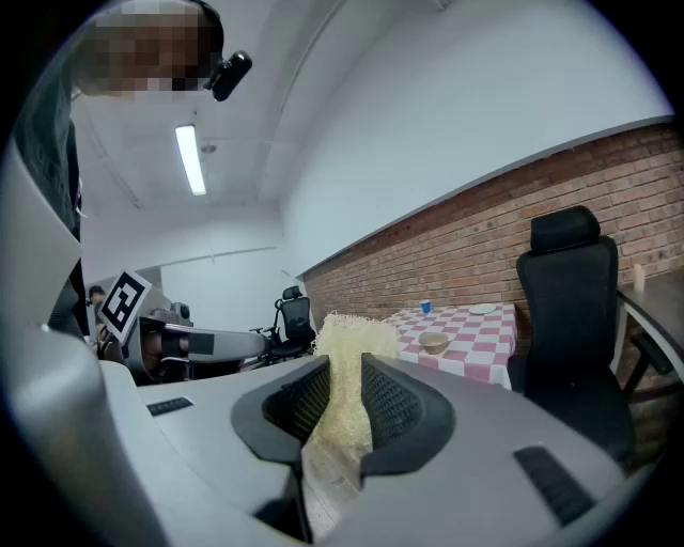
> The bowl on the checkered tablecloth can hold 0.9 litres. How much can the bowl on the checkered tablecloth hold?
0.9 litres
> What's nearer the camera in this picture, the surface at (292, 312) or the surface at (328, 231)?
The surface at (328, 231)
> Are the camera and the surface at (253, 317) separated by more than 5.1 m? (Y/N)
N
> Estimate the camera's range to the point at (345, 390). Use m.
About 0.11 m
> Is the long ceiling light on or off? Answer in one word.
On
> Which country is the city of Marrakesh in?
Marrakesh is in Morocco.
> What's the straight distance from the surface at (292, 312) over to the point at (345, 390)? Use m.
About 2.51 m
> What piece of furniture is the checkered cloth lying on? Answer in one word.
Table
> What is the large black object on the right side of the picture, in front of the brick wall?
It is a black office chair with a headrest.
